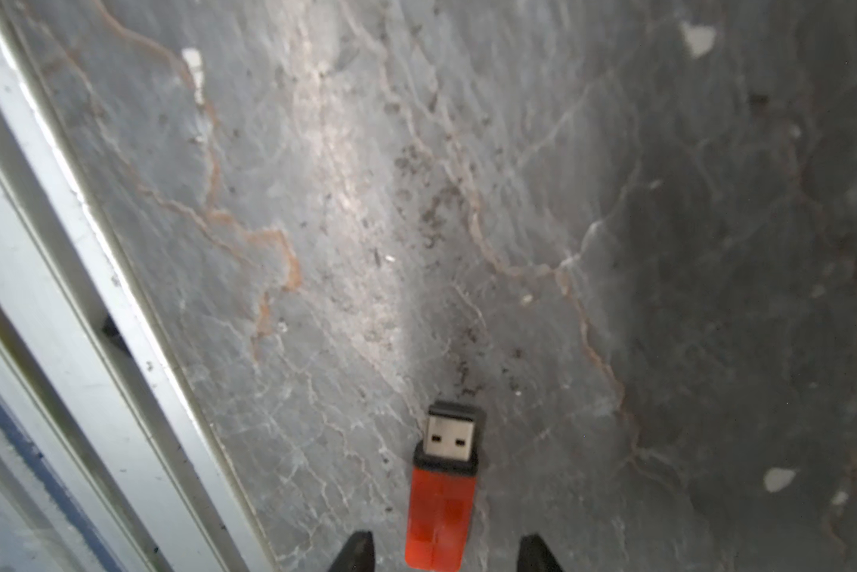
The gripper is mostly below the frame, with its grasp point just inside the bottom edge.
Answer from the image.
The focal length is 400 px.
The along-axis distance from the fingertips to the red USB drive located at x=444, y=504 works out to 1.5 cm.
